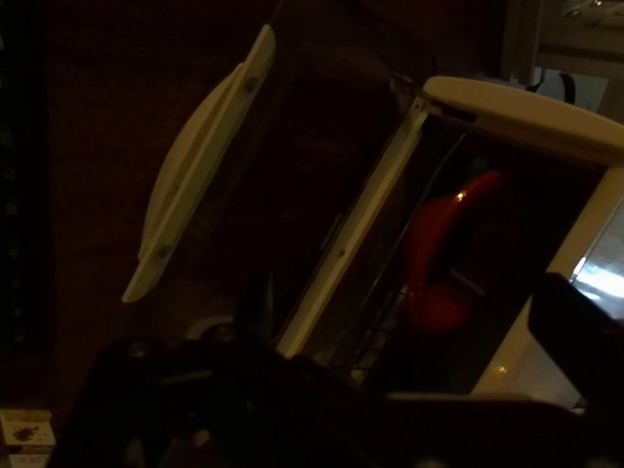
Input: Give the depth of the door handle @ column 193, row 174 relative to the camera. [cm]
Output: Its depth is about 30.1cm.
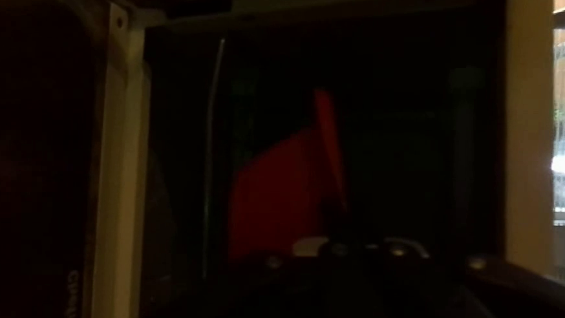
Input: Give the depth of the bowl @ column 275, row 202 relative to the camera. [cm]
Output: Its depth is about 18.0cm.
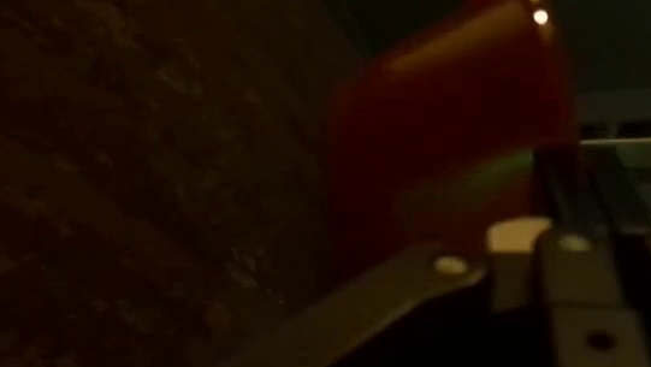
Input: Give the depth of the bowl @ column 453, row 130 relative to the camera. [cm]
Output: Its depth is about 18.3cm.
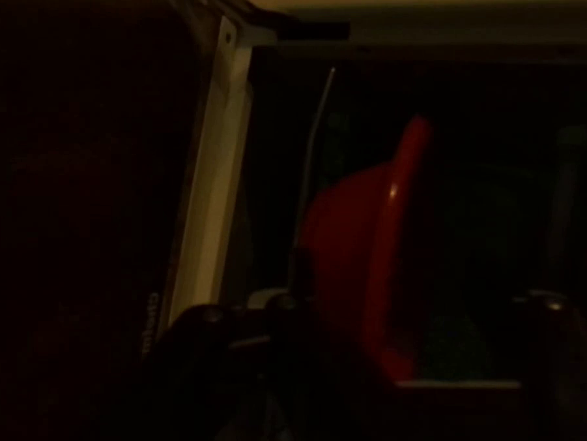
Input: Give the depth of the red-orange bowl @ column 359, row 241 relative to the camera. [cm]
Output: Its depth is about 18.0cm.
